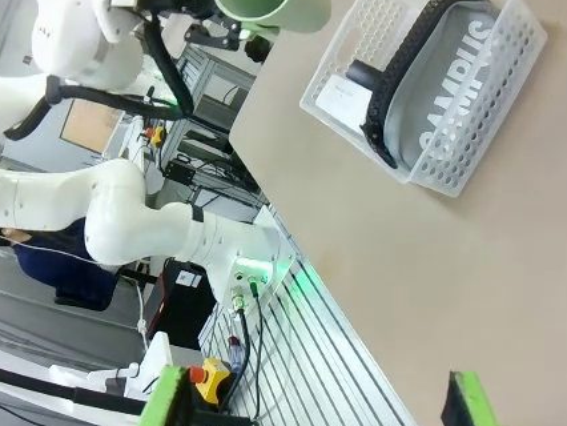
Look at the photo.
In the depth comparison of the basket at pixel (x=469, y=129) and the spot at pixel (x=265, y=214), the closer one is the basket at pixel (x=469, y=129).
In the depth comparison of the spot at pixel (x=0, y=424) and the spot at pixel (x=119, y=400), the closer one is the spot at pixel (x=119, y=400).
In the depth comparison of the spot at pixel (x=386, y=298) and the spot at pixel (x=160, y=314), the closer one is the spot at pixel (x=386, y=298).
